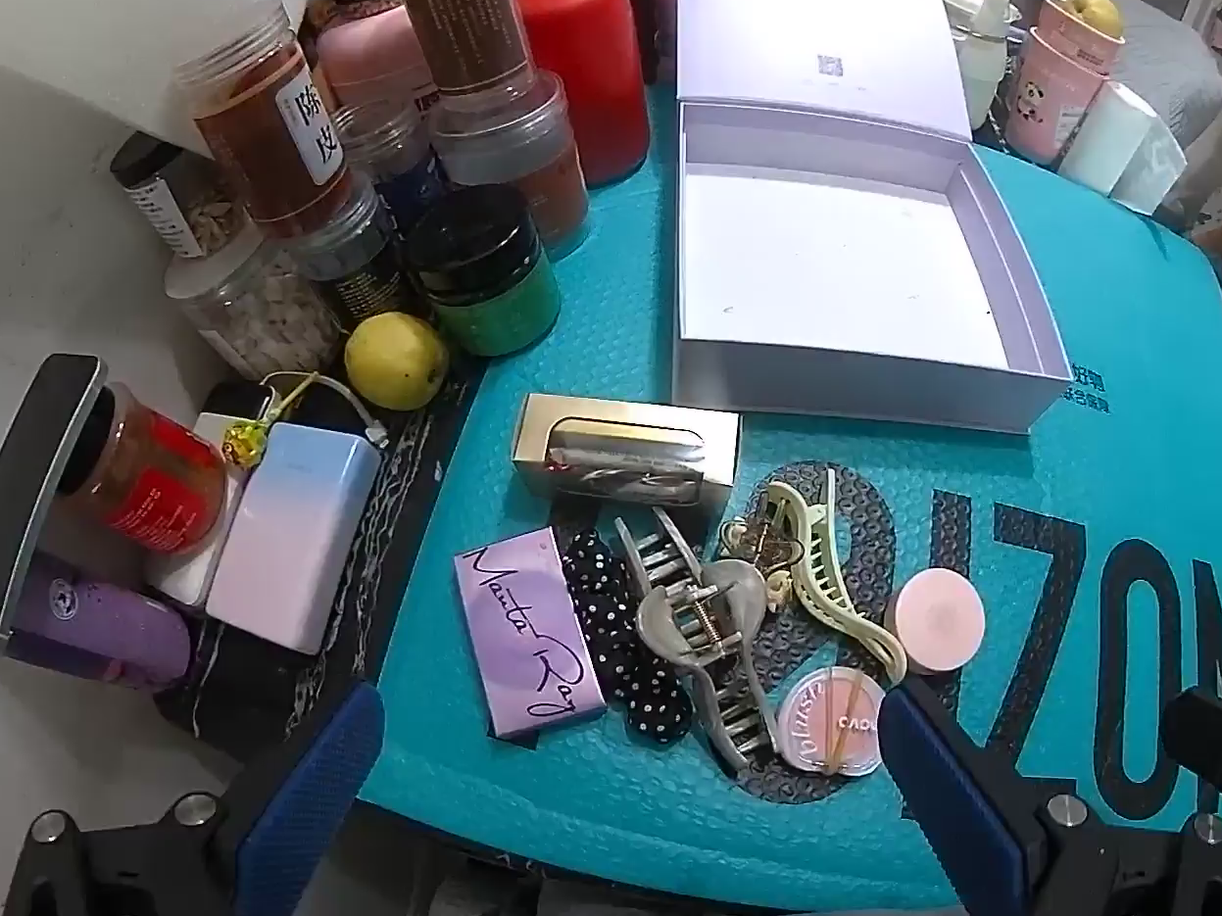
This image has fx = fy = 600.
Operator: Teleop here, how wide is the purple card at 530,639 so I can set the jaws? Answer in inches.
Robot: 2.0 in
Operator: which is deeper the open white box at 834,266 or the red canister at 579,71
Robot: the open white box
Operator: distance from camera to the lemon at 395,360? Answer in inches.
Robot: 11.8 in
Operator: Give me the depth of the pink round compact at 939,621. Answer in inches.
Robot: 10.1 in
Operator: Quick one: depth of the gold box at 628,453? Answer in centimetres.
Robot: 27.4 cm
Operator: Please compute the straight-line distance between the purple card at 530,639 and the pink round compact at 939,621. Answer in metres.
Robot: 0.193 m
